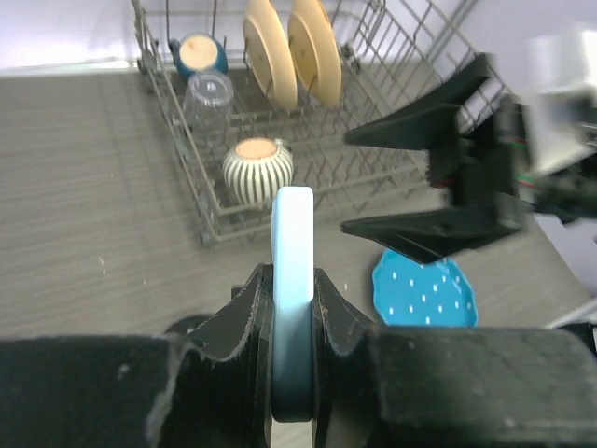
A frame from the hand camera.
- camera range to the surface at (380, 178): 72.3 cm
- the surface at (457, 20) depth value: 91.2 cm
- measured distance the surface at (170, 29) to the surface at (118, 29): 8.8 cm
- the surface at (133, 85) → the surface at (380, 178) length: 49.4 cm
- depth gap the surface at (375, 79) vs the surface at (133, 85): 21.2 cm
- distance camera to the surface at (407, 163): 76.5 cm
